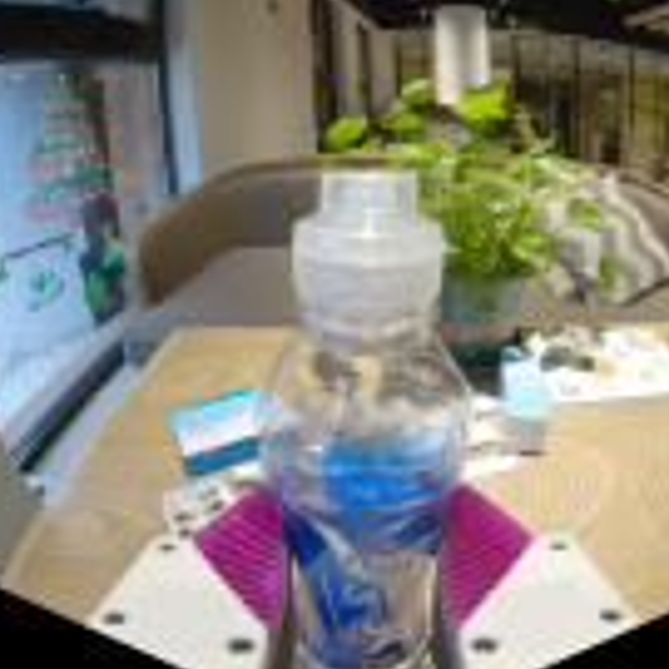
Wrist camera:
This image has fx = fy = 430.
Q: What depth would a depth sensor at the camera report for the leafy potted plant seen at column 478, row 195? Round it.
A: ~0.37 m
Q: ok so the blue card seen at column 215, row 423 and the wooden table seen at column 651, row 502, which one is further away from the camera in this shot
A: the blue card
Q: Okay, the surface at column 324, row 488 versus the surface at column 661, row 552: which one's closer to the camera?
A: the surface at column 324, row 488
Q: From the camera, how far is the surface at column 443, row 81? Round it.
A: ~4.30 m
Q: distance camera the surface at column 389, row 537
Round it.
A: ~0.10 m
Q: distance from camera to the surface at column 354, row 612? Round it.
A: ~0.11 m
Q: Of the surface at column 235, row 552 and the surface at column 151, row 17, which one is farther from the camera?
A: the surface at column 151, row 17
